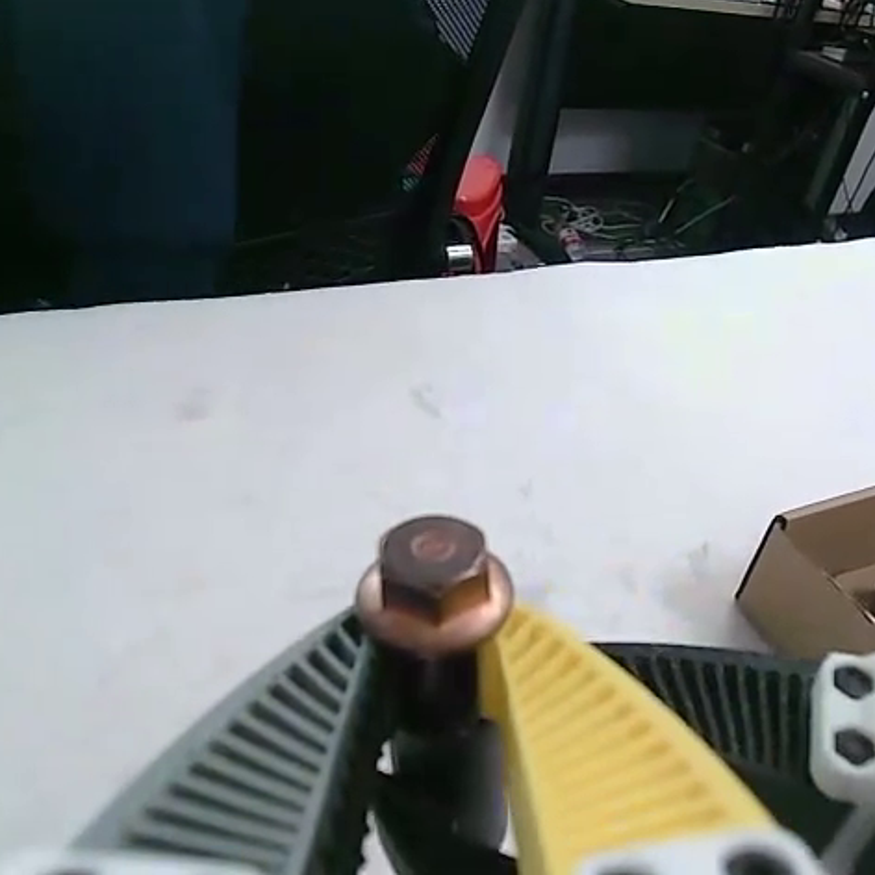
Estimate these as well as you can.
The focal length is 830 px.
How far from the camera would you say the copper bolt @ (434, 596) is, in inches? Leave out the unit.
4
